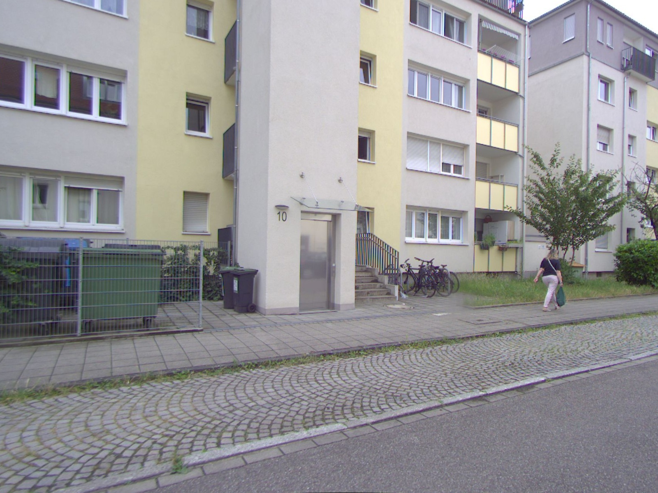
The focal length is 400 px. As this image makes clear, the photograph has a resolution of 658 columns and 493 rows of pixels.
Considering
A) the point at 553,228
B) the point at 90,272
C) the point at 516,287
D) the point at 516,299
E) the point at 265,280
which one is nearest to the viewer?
the point at 90,272

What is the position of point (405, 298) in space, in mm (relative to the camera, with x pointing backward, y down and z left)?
(-11337, 1407, -2167)

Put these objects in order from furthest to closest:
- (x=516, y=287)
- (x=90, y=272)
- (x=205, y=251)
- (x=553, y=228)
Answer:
(x=553, y=228) > (x=516, y=287) > (x=205, y=251) > (x=90, y=272)

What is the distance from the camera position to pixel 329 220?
9974 mm

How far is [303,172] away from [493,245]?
12.3 metres

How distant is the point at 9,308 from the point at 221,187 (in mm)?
6980

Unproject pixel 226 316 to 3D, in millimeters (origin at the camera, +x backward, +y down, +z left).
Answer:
(-8312, 1357, 2075)

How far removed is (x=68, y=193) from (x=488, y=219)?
1739 centimetres

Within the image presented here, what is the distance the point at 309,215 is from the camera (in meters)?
9.67

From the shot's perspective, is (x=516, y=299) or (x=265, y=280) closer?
(x=265, y=280)

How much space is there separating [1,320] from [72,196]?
587 centimetres

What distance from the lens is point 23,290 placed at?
6.11 metres

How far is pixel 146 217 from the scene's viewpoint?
11452 mm

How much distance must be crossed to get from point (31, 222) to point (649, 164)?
32.4 meters

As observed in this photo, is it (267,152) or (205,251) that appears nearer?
(267,152)

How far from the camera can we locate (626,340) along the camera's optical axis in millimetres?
7145

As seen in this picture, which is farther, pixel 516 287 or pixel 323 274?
pixel 516 287

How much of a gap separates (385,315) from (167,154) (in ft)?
24.9

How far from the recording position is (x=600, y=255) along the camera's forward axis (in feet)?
74.6

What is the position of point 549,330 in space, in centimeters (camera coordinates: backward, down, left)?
(-807, 166, -451)

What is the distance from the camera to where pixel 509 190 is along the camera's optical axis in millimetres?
18952

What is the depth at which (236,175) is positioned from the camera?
419 inches

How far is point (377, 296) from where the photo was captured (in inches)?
435
